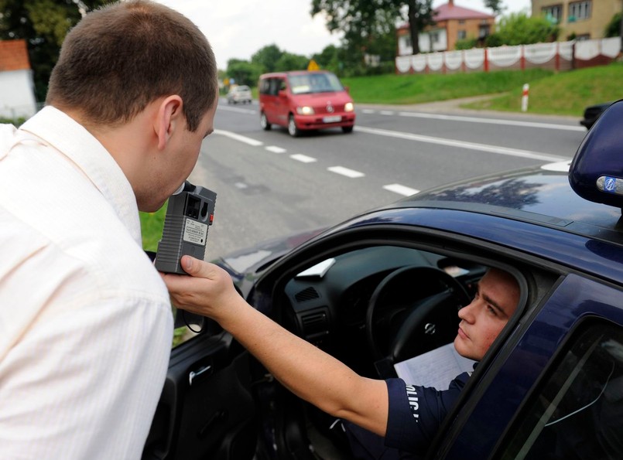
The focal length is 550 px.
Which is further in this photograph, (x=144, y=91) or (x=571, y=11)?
(x=571, y=11)

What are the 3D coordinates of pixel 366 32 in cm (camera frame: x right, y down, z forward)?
(460, -1651, 4609)

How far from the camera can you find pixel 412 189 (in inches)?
291

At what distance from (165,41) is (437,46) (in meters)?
80.5

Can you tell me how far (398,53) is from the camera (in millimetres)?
58031

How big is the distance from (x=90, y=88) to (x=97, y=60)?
64 millimetres

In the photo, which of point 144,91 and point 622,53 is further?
point 622,53

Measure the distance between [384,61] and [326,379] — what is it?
55.5 metres

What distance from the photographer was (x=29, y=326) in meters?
0.86

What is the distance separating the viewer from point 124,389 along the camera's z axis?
89cm

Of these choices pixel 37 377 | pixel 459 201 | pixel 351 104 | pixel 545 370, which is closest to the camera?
pixel 37 377

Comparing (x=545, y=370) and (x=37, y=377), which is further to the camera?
(x=545, y=370)

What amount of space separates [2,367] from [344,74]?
45825 millimetres

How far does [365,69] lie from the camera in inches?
1699

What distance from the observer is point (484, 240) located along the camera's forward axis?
1.42m

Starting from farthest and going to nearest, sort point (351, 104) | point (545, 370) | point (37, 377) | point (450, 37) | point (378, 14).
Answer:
point (450, 37) > point (378, 14) > point (351, 104) > point (545, 370) > point (37, 377)

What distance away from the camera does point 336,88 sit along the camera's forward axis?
47.9ft

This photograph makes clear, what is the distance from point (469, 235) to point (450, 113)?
17419mm

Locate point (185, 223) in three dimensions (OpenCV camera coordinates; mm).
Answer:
(-331, -16, 1446)

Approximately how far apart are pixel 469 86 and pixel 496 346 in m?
25.7

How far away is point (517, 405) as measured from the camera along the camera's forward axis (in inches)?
47.8

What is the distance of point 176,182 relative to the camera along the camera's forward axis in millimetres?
1362

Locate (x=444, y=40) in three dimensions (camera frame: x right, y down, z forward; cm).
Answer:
(1788, -2547, 7400)
